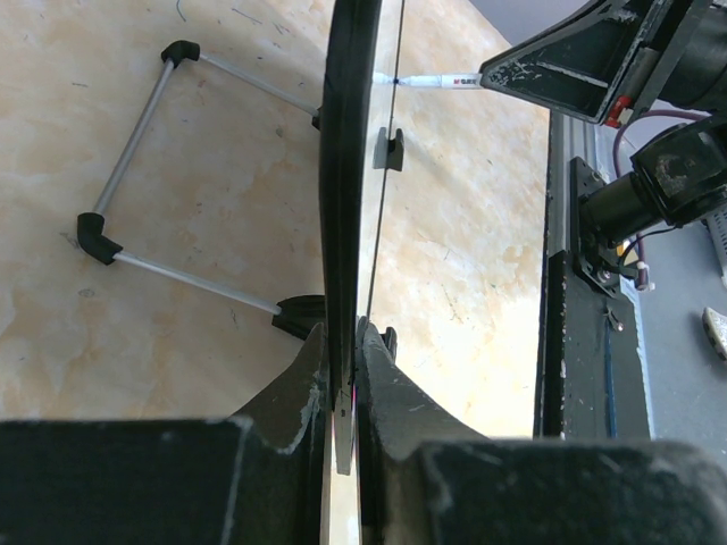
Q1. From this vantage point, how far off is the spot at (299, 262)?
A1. 287mm or so.

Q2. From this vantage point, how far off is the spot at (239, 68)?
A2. 318mm or so.

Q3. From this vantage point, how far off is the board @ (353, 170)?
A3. 77mm or so.

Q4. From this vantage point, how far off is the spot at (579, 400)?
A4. 404mm or so.

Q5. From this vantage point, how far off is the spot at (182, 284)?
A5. 236mm or so.

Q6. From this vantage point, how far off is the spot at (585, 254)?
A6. 508mm or so.

